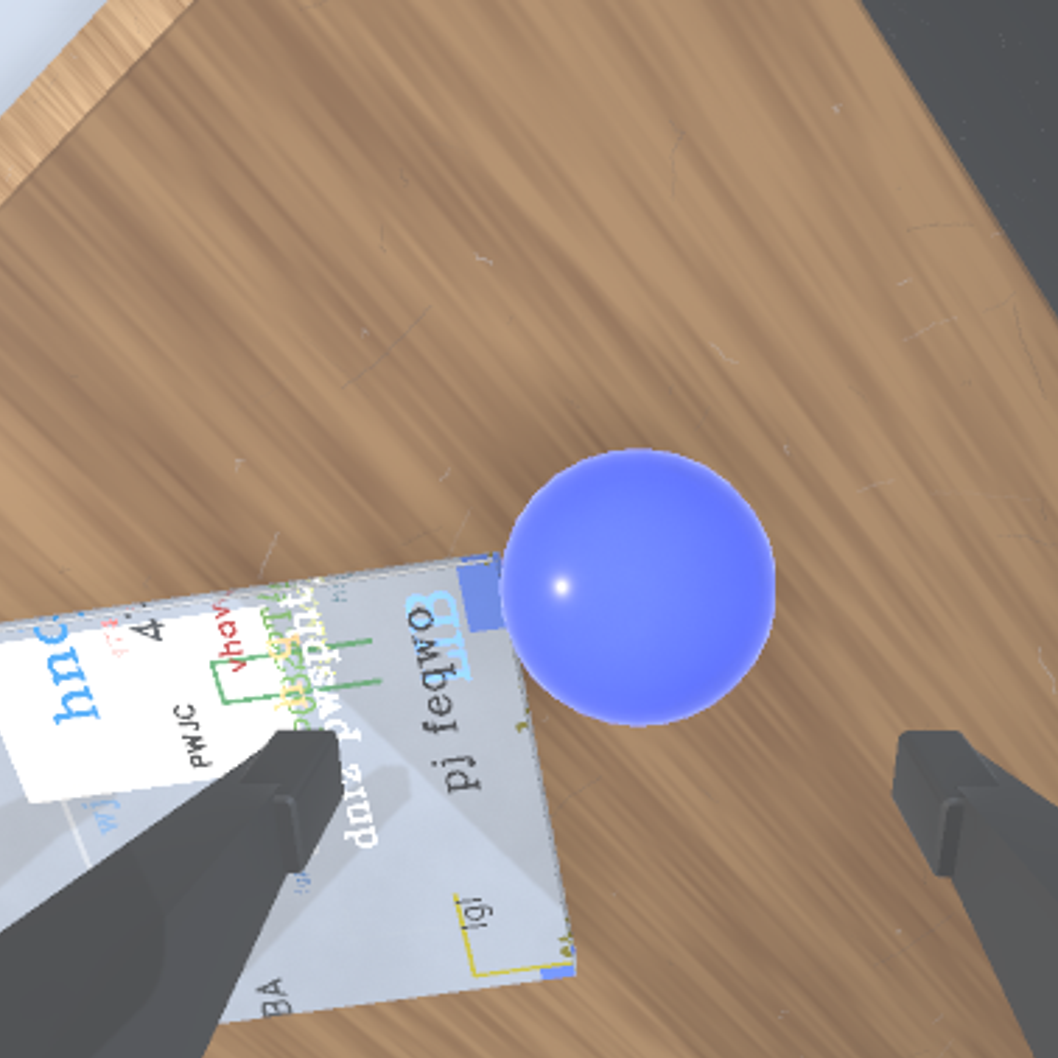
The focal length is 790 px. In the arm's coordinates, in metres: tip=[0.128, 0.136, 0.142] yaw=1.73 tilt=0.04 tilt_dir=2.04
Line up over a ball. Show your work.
Ball: at (639, 586)
Where the gripper would land: (604, 602)
Offset right in the image ≈ 0.007 m
Offset up in the image ≈ 0.003 m
Image right, in the arm's axes = (cos(yaw), sin(yaw)) = (cos(1.73), sin(1.73)) = (-0.159, 0.987)
Image up, in the arm's axes = (-sin(yaw), cos(yaw)) = (-0.987, -0.159)
Move = offset right × image right + offset up × image up = 0.007 × (-0.159, 0.987) + 0.003 × (-0.987, -0.159) = (-0.004, 0.006) m
Goal = tip + move = (0.128, 0.136) + (-0.004, 0.006) = (0.124, 0.142) m
Length of the move = √((-0.004)² + 0.006²) = 0.007 m
Already lined up (within 0.02 m)? 0.007 < 0.02, so yes
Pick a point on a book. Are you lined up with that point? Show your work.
Book: at (188, 698)
Where the gripper would land: (604, 602)
Offset right in the image ≈ -0.118 m
Offset up in the image ≈ -0.049 m
Image right, in the arm's axes = (cos(yaw), sin(yaw)) = (cos(1.73), sin(1.73)) = (-0.159, 0.987)
Image up, in the arm's axes = (-sin(yaw), cos(yaw)) = (-0.987, -0.159)
Move = offset right × image right + offset up × image up = -0.118 × (-0.159, 0.987) + (-0.049) × (-0.987, -0.159) = (0.067, -0.109) m
Goal = tip + move = (0.128, 0.136) + (0.067, -0.109) = (0.195, 0.027) m
Length of the move = √(0.067² + (-0.109)²) = 0.128 m
Lined up (within 0.02 m)? 0.128 ≥ 0.02, so no
